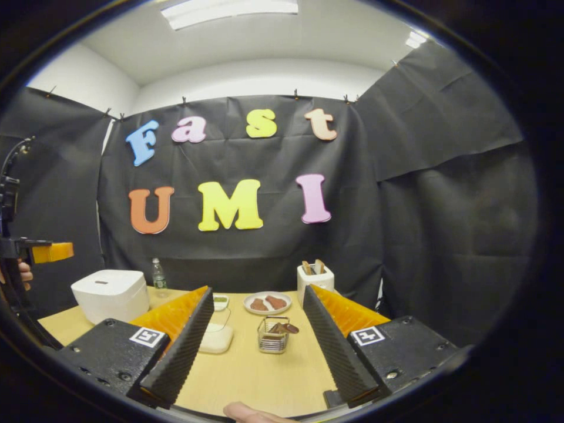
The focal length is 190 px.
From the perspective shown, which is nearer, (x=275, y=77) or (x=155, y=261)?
(x=155, y=261)

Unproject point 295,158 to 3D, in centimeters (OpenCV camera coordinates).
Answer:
(8.4, -34.8, 106.6)

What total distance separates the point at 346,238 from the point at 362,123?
35.74 inches

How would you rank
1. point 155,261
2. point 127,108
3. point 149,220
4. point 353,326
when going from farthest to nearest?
point 127,108, point 149,220, point 155,261, point 353,326

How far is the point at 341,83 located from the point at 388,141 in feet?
2.928

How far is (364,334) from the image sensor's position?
6.3 cm

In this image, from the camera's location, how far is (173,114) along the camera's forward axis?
3.215 feet

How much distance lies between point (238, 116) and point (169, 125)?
47.6 cm

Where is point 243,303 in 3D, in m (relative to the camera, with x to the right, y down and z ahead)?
(-0.140, 0.412, 0.651)

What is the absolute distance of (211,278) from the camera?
2.963 ft

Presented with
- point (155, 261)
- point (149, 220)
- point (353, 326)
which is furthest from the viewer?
point (149, 220)

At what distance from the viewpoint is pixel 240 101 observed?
3.579 ft

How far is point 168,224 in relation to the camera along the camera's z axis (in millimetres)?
899

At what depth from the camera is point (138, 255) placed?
81.6cm

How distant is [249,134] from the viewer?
1.079 meters

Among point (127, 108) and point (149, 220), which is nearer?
point (149, 220)

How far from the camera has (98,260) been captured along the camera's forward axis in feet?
2.254

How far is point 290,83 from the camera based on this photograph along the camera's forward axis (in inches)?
48.05

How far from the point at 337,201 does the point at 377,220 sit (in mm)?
279

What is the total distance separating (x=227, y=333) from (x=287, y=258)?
582 millimetres

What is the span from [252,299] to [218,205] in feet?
1.926

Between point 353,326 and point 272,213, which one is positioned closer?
point 353,326

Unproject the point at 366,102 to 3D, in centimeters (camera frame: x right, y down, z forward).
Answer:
(64.1, -87.1, 102.9)
